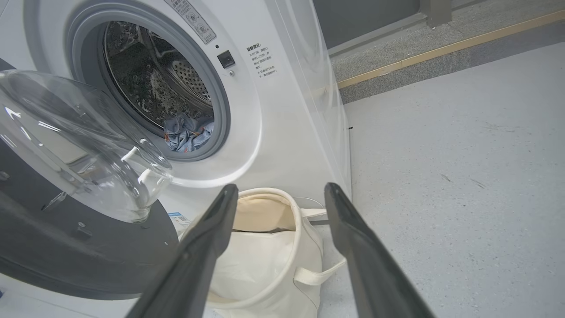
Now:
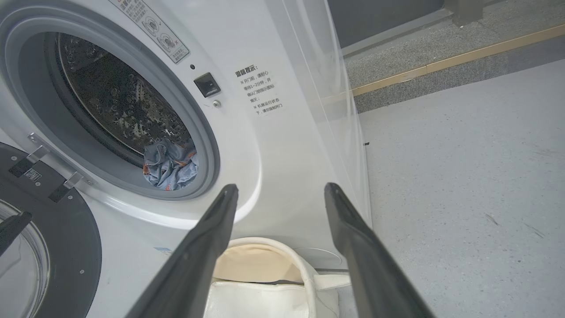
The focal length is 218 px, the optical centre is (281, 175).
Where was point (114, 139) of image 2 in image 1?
[140, 114]
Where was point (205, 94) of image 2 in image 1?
[224, 66]
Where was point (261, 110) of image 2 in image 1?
[262, 75]
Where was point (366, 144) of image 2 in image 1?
[350, 128]
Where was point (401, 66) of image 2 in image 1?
[380, 61]
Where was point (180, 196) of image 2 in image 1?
[195, 156]
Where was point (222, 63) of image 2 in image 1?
[238, 41]
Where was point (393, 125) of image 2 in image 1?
[374, 112]
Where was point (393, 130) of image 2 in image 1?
[373, 116]
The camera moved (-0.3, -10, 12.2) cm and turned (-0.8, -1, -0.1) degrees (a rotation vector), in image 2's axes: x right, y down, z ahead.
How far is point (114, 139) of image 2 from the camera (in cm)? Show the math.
Match in image 1: (140, 114)
Lens distortion: small
Corrected for the turn = (140, 114) rotated by (0.8, 1, 0.1) degrees = (145, 111)
Shift in x = 145 − 114 = 31 px
Pixels from centre = 145 − 281 = -136 px
Depth = (focal length × move right − pixels from centre × move ahead) / shift = (218 × (-0.3) − (-136) × 12.2) / 31 = (-65.4 − (-1659.2)) / 31 = 1593.8 / 31 = 51.4 cm
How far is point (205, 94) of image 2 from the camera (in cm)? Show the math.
Match in image 1: (224, 66)
Lens distortion: small
Corrected for the turn = (224, 66) rotated by (0.8, 1, 0.1) degrees = (228, 63)
Shift in y = 63 − 94 = -31 px
Pixels from centre = 63 − 175 = -112 px
Depth = (focal length × move down − pixels from centre × move ahead) / shift = (218 × (-10) − (-112) × 12.2) / (-31) = (-2180 − (-1366.4)) / (-31) = -813.6 / (-31) = 26.2 cm
